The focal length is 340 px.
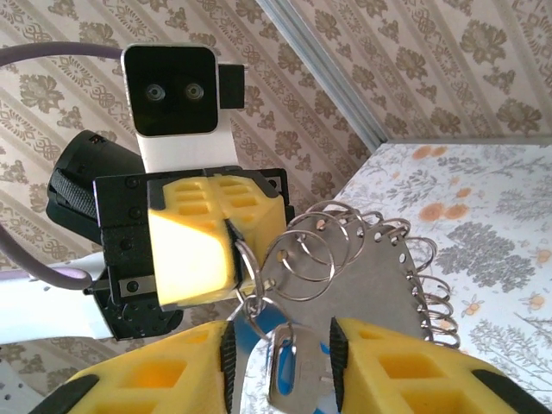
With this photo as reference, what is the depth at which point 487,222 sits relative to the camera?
17.94 inches

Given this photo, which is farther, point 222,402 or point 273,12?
point 273,12

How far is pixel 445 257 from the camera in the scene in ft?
1.52

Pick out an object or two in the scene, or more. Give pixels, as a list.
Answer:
- keyring [379, 290]

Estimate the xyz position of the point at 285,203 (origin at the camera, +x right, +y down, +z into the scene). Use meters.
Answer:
(0.004, -0.002, 0.195)

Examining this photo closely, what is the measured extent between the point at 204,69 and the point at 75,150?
4.80 inches

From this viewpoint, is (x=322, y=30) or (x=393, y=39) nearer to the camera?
(x=393, y=39)

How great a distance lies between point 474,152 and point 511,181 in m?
0.11

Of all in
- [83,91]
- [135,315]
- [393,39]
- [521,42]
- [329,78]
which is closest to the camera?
[135,315]

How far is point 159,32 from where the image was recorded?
0.66m

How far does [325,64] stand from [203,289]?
76.1cm

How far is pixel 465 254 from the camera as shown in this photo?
446 millimetres

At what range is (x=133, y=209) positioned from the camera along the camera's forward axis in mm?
163

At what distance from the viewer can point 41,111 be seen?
0.61 meters

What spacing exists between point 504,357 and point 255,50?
69.1cm

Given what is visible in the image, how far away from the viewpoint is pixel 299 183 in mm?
824

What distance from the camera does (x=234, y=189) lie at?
0.14 meters

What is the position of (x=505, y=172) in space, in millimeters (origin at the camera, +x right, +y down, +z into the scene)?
(336, -50, 493)
